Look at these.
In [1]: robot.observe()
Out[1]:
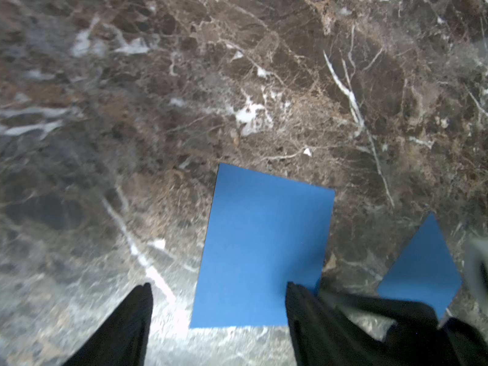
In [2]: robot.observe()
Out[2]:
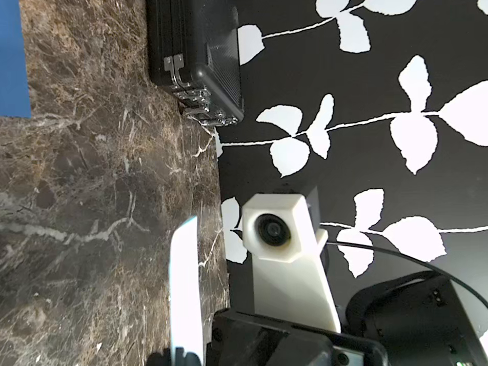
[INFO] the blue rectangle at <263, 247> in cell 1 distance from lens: 6.8 inches
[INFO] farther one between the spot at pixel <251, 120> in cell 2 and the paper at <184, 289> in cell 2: The spot at pixel <251, 120> in cell 2
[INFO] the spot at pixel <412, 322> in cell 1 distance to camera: 6.4 inches
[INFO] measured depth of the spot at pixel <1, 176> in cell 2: 6.3 inches
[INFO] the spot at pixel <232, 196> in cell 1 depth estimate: 6.3 inches
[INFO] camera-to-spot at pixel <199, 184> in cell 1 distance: 5.8 inches
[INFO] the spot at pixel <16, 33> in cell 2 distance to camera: 6.8 inches
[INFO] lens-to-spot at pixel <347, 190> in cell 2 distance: 29.7 inches
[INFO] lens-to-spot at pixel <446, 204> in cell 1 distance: 11.3 inches
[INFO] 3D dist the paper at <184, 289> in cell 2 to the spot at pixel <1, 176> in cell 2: 5.1 inches
